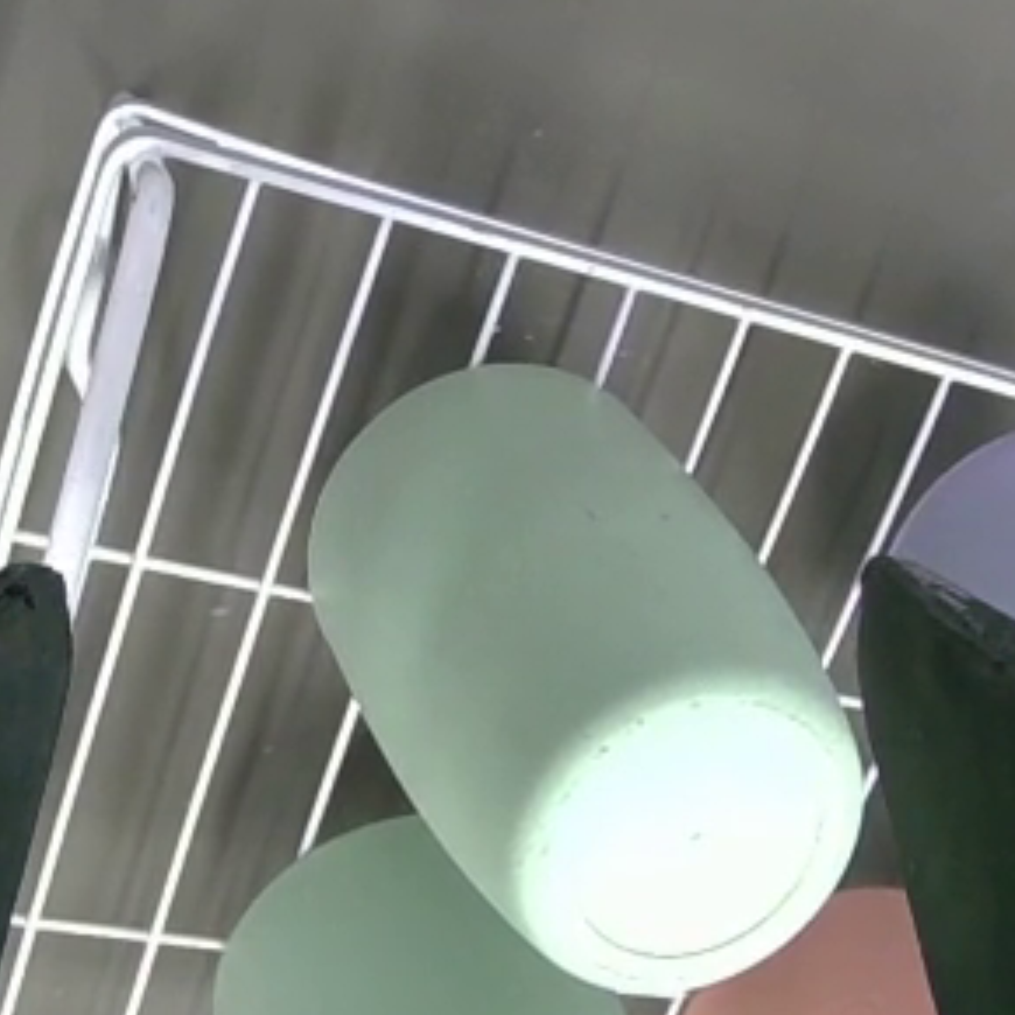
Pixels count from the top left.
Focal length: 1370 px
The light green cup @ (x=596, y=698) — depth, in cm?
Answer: The camera is 18.0 cm from the light green cup @ (x=596, y=698).
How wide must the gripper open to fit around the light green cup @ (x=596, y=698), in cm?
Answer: 6.4 cm
